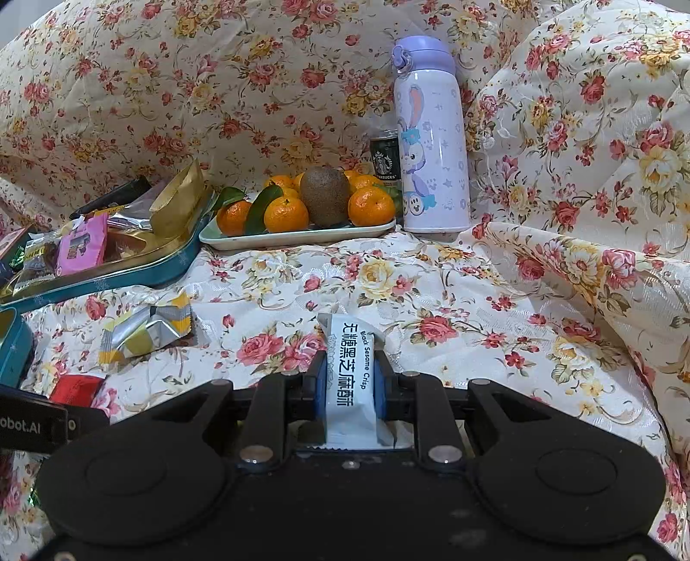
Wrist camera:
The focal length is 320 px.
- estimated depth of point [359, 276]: 0.232 metres
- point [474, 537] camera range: 0.035 metres
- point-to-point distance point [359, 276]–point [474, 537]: 0.202 metres
